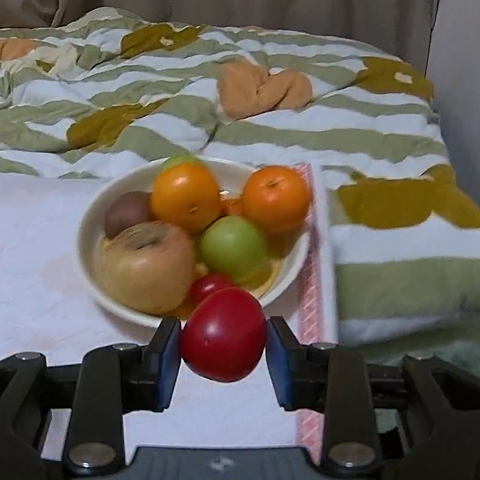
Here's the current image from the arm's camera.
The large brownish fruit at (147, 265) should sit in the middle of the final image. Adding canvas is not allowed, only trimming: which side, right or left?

Right

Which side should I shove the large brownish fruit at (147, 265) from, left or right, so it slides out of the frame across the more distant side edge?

Left

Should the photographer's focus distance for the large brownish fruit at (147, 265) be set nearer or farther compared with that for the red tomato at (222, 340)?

Farther

